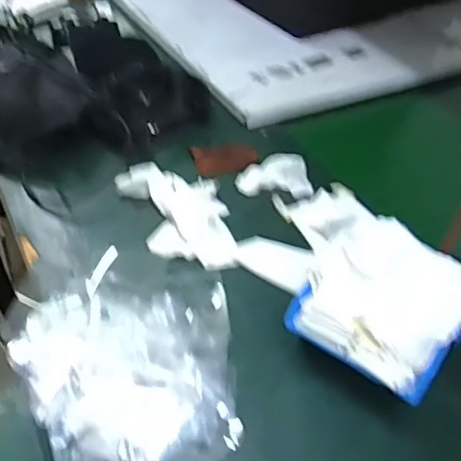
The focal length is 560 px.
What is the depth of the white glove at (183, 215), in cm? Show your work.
Opposite edges: (115, 177), (235, 265)
Real size: about 17.0 cm
Apparent size = sqrt((235 - 115)^2 + (265 - 177)^2) = 149 px
Distance = focal length * real size / apparent size = 560 * 17.0 / 149 = 63.9 cm
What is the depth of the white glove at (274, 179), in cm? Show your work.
Opposite edges: (234, 182), (313, 186)
Real size: about 9.6 cm
Apparent size = sqrt((313 - 234)^2 + (186 - 182)^2) = 79 px
Distance = focal length * real size / apparent size = 560 * 9.6 / 79 = 68.1 cm
